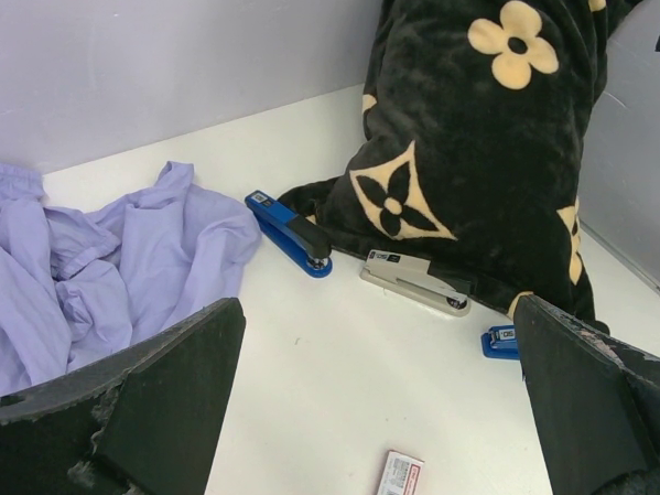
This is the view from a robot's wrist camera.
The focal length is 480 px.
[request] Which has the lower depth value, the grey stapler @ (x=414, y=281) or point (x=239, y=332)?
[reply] Point (x=239, y=332).
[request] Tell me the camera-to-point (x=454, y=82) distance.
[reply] 57.2 centimeters.
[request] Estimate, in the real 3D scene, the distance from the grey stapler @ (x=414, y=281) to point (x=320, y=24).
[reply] 45.0 centimeters.
